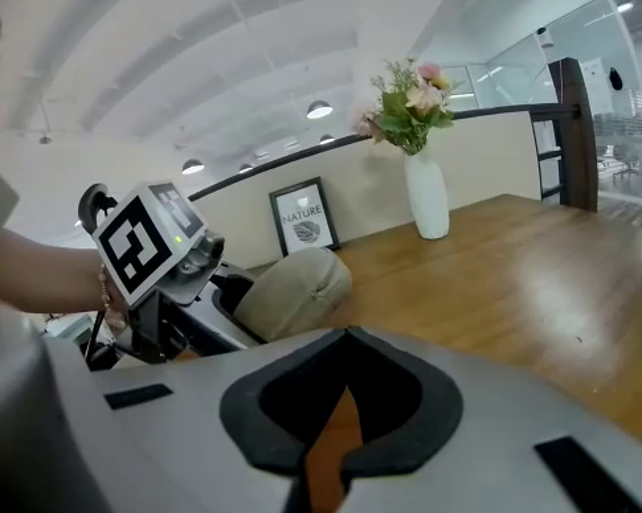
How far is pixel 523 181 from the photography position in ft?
1.412

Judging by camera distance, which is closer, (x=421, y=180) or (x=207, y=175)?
(x=421, y=180)

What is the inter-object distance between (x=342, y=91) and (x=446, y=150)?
4787mm

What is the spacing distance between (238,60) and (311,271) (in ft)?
13.854

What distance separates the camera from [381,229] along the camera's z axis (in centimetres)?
53.0

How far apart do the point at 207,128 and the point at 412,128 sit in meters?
5.397

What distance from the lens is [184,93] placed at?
270.3 centimetres

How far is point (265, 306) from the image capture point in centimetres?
15.7

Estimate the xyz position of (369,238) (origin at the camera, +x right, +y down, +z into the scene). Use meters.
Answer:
(0.126, -0.045, 0.505)

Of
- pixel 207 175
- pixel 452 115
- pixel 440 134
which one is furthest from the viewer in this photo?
pixel 207 175

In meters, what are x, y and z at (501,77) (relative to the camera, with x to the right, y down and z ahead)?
(2.848, -2.848, 1.636)

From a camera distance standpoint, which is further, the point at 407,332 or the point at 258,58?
the point at 258,58

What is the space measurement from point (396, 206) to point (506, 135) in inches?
17.98

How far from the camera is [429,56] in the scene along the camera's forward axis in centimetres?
185.5

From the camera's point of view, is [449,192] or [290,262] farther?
[449,192]

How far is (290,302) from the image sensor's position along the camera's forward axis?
15.1 centimetres

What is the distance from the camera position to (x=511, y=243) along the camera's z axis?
0.238 metres

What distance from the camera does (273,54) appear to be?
244.0 centimetres

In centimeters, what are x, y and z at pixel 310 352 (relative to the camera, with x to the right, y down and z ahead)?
(-0.5, 4.2, 8.6)

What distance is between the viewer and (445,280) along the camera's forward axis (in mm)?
243

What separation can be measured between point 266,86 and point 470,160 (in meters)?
4.519

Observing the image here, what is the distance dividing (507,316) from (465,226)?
274 mm

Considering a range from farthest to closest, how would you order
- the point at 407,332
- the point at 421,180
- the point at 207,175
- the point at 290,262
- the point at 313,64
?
the point at 207,175
the point at 313,64
the point at 421,180
the point at 407,332
the point at 290,262
